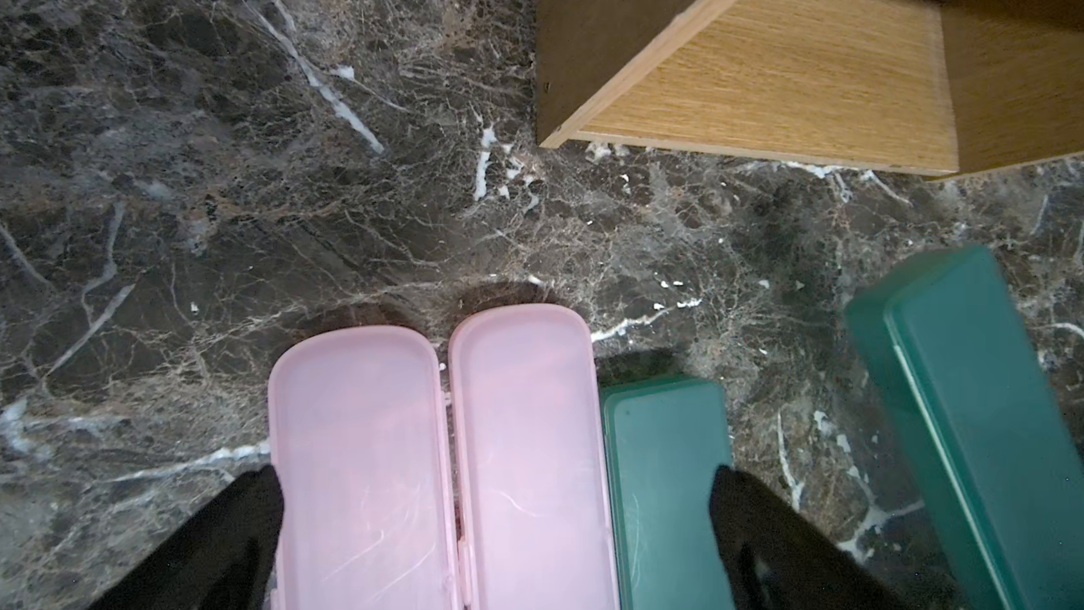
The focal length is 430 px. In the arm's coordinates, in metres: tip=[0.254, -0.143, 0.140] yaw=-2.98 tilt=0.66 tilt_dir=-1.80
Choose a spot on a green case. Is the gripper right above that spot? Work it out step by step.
Green case: pixel (666, 422)
Spot straight below the gripper: (436, 395)
Gap right in the picture ≈ 0.117 m
Gap up in the picture ≈ -0.018 m
Picture right, in the arm's axes = (cos(yaw), sin(yaw)) = (cos(-2.98), sin(-2.98)) = (-0.987, -0.161)
Picture up, in the arm's axes = (-sin(yaw), cos(yaw)) = (0.161, -0.987)
Move = gap right * picture right + gap up * picture up = 0.117 * (-0.987, -0.161) + (-0.018) * (0.161, -0.987) = (-0.118, -0.001) m
Goal = tip + move = (0.254, -0.143) + (-0.118, -0.001) = (0.136, -0.144) m
Distance to move = sqrt((-0.118)^2 + (-0.001)^2) = 0.118 m
Lined up (within 0.02 m)? 0.118 >= 0.02, so no
